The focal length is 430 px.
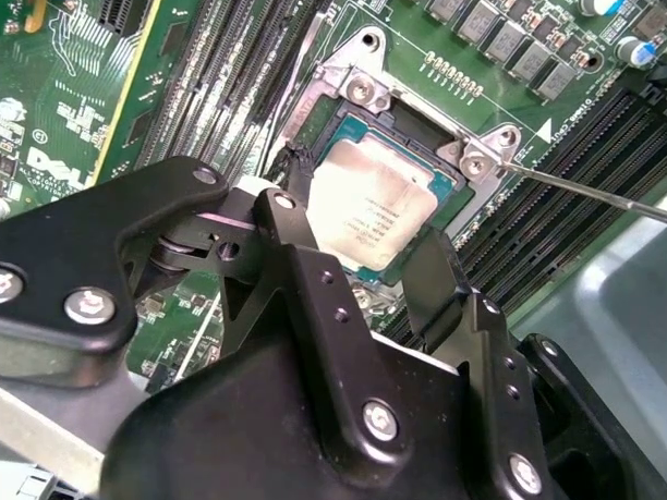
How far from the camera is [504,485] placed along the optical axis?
0.212ft

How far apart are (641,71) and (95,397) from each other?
0.545 ft

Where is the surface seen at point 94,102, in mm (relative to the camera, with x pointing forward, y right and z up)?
(145, -82, 50)

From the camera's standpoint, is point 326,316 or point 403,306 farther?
point 403,306

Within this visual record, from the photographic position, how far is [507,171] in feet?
0.495

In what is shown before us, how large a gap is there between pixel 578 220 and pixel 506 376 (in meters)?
0.096

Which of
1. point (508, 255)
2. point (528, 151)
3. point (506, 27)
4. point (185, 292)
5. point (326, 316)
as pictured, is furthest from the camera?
point (185, 292)

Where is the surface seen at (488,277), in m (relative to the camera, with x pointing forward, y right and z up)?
(0.176, 0.063, -0.011)

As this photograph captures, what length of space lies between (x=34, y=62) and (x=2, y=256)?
11.1 cm

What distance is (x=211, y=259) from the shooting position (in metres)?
0.105

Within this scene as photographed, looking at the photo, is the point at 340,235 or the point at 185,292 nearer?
the point at 340,235

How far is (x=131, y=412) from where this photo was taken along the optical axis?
0.064m

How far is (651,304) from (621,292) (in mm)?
12

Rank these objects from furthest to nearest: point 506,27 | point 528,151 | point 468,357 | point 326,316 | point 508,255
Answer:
1. point 508,255
2. point 528,151
3. point 506,27
4. point 468,357
5. point 326,316

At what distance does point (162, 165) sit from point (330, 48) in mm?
66

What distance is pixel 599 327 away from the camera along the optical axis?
15.8cm

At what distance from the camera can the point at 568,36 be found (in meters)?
0.128

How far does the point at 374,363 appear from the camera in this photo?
7.4cm

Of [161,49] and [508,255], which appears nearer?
[161,49]

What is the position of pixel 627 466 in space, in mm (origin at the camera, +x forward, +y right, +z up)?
(87, 59, -44)

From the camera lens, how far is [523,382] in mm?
92

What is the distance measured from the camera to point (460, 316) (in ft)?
0.390
